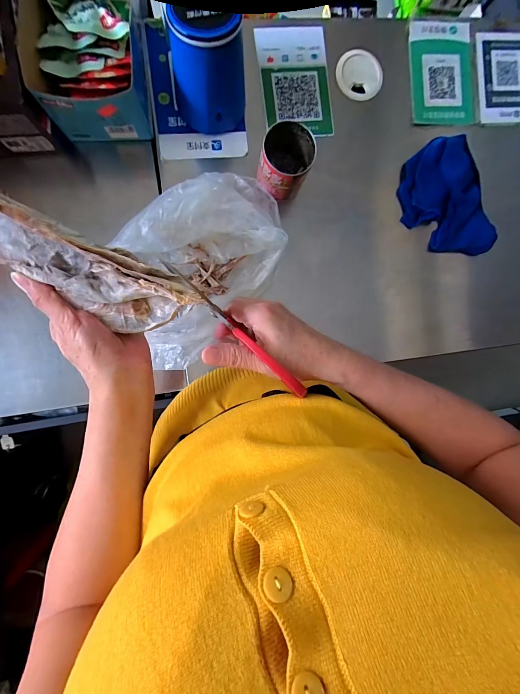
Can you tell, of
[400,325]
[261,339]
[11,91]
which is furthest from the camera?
[400,325]

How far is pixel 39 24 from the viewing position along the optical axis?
347 mm

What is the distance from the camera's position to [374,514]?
0.139 m

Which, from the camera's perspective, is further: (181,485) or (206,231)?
(206,231)

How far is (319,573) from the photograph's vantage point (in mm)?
129

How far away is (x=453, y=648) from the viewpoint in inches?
4.59

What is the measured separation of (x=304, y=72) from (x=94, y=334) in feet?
1.523

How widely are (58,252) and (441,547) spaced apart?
310mm

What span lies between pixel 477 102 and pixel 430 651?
66.1 cm

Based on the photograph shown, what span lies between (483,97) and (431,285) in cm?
143.0

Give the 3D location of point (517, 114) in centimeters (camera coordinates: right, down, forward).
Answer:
(40.7, -36.8, 47.3)

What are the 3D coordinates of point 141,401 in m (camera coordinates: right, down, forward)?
(-0.109, 0.050, 0.275)

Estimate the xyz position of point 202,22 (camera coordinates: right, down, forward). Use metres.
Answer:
(-0.058, -0.323, 0.297)

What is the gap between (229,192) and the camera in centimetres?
38.1

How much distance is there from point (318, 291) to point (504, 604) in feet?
1.253

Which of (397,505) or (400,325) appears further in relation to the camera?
(400,325)

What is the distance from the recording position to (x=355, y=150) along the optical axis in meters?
0.445

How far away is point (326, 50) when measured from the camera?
16.76 inches

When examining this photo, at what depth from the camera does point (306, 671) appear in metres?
0.114

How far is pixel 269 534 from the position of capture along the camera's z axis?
0.142 metres

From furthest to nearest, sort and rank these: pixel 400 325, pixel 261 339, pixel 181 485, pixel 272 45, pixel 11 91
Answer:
pixel 400 325
pixel 272 45
pixel 11 91
pixel 261 339
pixel 181 485

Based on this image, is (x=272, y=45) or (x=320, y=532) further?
(x=272, y=45)

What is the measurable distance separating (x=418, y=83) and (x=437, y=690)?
64.5cm
